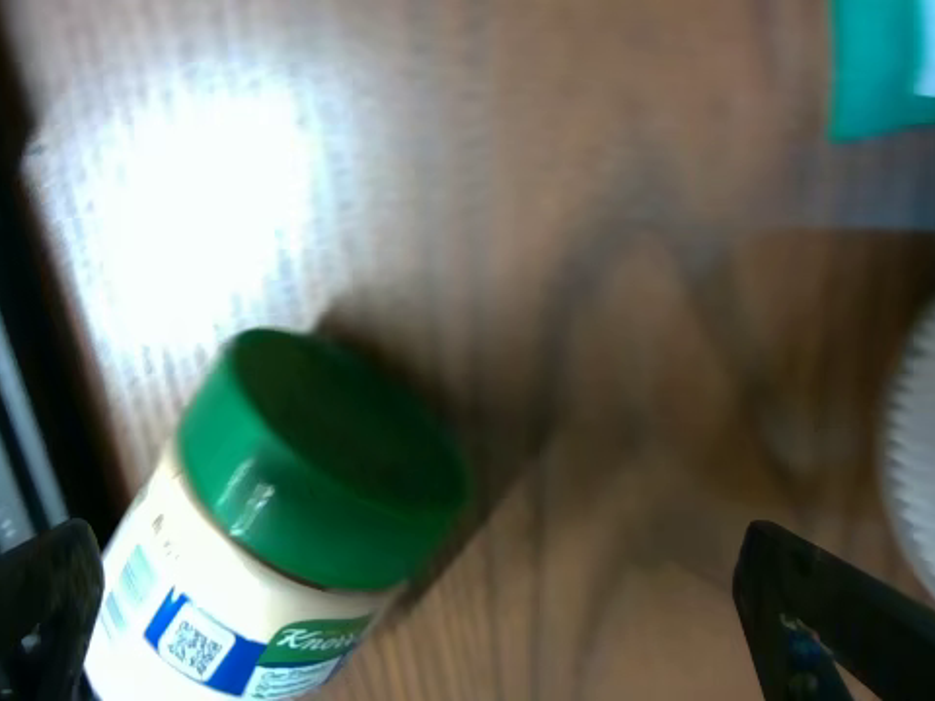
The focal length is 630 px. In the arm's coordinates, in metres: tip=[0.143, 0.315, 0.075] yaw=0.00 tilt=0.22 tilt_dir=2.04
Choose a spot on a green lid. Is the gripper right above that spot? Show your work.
Green lid: at (326, 470)
Going straight down, the gripper lands at: (442, 401)
Error right in the picture ≈ -0.019 m
Error up in the picture ≈ 0.005 m, ignoring height (the point only appears below the landing spot because of the viewpoint)
Picture right, in the arm's axes = (cos(yaw), sin(yaw)) = (cos(0.00), sin(0.00)) = (1.000, 0.000)
Picture up, in the arm's axes = (-sin(yaw), cos(yaw)) = (0.000, 1.000)
Move = error right × picture right + error up × picture up = -0.019 × (1.000, 0.000) + 0.005 × (0.000, 1.000) = (-0.019, 0.005) m
Target = tip + move = (0.143, 0.315) + (-0.019, 0.005) = (0.124, 0.320) m
Distance to move = √((-0.019)² + 0.005²) = 0.01965 m
Lined up (within 0.02 m)? 0.01965 < 0.02, so yes
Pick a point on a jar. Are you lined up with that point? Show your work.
Jar: at (300, 503)
Going straight down, the gripper lands at: (442, 401)
Error right in the picture ≈ -0.022 m
Error up in the picture ≈ 0.000 m
Picture right, in the arm's axes = (cos(yaw), sin(yaw)) = (cos(0.00), sin(0.00)) = (1.000, 0.000)
Picture up, in the arm's axes = (-sin(yaw), cos(yaw)) = (0.000, 1.000)
Move = error right × picture right + error up × picture up = -0.022 × (1.000, 0.000) + 0.000 × (0.000, 1.000) = (-0.022, 0.000) m
Target = tip + move = (0.143, 0.315) + (-0.022, 0.000) = (0.121, 0.315) m
Distance to move = √((-0.022)² + 0.000²) = 0.022 m
Lined up (within 0.02 m)? 0.022 ≥ 0.02, so no
